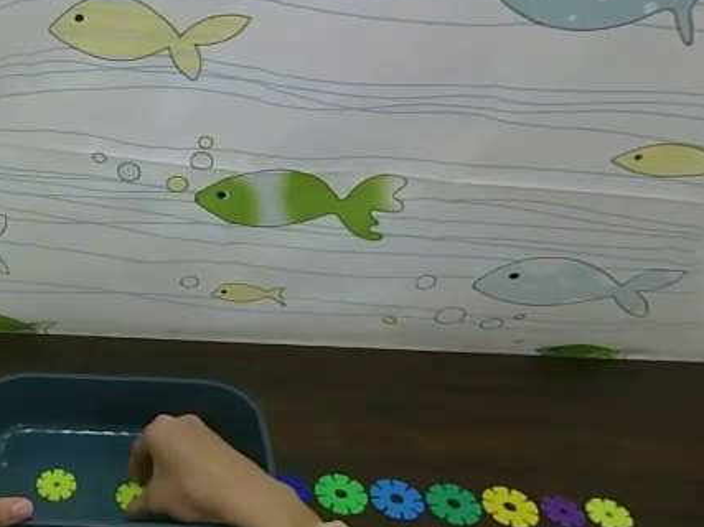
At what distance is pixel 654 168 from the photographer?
0.712 meters

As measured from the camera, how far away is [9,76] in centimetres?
54.1

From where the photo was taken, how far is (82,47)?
1.810 ft

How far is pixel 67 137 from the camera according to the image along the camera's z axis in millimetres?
596

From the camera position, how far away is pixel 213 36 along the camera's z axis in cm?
57.2

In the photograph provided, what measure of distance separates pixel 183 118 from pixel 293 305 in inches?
9.90

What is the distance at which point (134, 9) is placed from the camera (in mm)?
547

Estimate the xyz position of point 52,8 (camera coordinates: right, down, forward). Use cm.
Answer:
(-20.9, -20.8, 51.8)

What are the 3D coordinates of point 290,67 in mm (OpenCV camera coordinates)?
(-45, -166, 597)

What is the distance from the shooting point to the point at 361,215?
701mm

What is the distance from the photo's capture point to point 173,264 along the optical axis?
70.7 centimetres

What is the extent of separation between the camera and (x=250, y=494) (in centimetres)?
52.2

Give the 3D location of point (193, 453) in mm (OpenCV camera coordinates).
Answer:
(-111, 152, 549)
